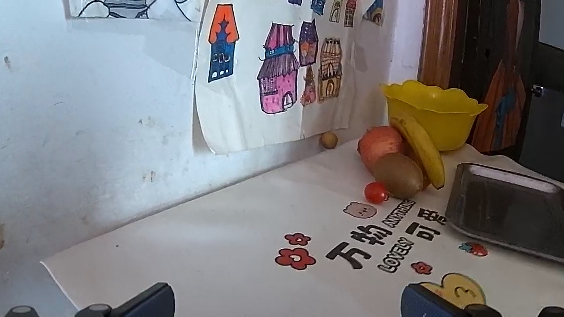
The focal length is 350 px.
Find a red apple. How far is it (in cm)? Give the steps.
Location: (379, 144)
Endpoints: (360, 157), (398, 133)
Size in pixels = √((398 - 360)² + (157 - 133)²) = 45 px
Real size ≈ 6.1 cm
Depth = focal length × real size / size in pixels = 350 × 6.1 / 45 = 47.4 cm
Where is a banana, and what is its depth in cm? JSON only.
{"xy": [424, 149], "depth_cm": 41.3}
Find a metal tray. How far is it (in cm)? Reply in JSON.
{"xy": [524, 216], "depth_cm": 39.1}
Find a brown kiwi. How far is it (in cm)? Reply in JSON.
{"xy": [399, 175], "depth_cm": 39.9}
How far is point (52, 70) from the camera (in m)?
0.193
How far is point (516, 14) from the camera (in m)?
0.969
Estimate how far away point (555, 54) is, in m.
1.692
